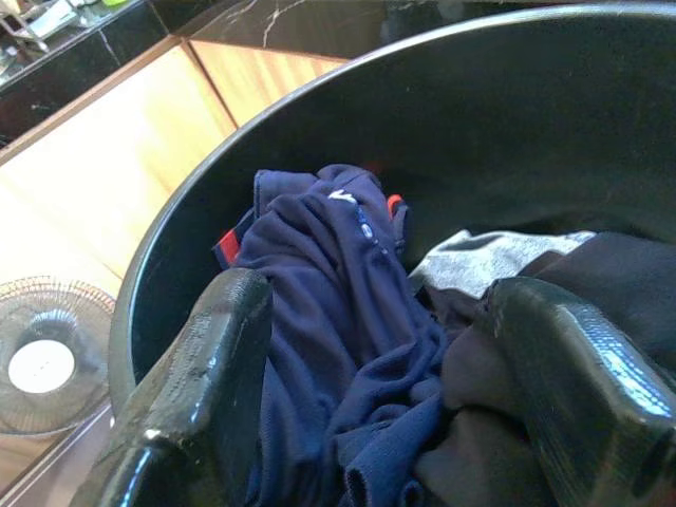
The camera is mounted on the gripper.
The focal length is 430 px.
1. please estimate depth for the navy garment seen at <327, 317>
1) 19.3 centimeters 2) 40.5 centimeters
1
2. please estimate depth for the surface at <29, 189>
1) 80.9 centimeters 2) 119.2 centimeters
1
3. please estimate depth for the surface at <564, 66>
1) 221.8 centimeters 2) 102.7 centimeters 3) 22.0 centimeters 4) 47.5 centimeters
3
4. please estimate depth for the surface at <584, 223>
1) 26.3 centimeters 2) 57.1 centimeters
1
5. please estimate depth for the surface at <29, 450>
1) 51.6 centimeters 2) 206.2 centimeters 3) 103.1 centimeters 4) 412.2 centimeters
3
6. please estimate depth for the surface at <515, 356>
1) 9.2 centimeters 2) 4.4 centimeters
1
